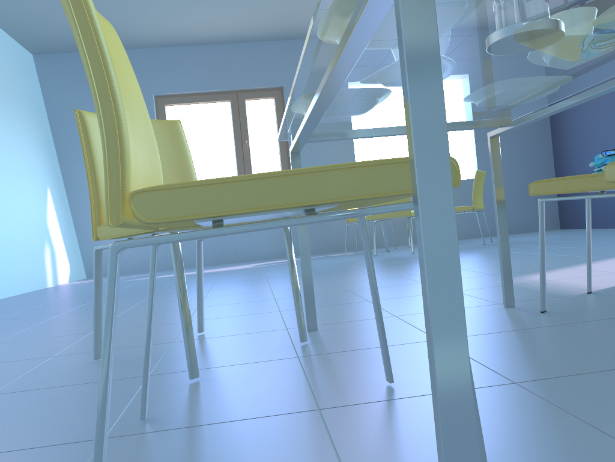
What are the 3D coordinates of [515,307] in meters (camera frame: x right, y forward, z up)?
(0.65, 1.67, -0.24)

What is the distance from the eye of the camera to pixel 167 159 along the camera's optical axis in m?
1.64

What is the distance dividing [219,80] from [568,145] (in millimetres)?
4099

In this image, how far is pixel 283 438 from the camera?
793mm

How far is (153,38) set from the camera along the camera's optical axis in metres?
5.71

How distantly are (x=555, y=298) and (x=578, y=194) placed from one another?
494cm

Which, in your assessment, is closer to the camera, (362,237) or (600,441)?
(600,441)

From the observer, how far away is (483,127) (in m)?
1.58

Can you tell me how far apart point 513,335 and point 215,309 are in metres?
1.34

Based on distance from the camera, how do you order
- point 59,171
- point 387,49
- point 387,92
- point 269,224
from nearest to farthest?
point 269,224
point 387,49
point 387,92
point 59,171

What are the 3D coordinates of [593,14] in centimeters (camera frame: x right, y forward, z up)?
(42, 78, 32)

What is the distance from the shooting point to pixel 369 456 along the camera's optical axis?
70 cm

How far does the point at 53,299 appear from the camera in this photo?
3.56 meters

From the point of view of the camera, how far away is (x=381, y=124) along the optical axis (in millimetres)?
1500

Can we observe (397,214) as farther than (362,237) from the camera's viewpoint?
Yes

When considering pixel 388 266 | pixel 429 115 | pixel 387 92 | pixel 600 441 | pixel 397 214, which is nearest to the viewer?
pixel 429 115

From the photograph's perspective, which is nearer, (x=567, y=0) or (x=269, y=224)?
(x=269, y=224)

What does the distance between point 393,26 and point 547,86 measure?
25.1 inches

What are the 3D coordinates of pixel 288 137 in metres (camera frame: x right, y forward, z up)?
(-0.06, 1.56, 0.27)

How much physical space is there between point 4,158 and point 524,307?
173 inches

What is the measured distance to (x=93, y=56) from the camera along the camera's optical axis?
593 millimetres

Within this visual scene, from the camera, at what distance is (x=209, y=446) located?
791mm

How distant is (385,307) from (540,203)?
0.65 meters
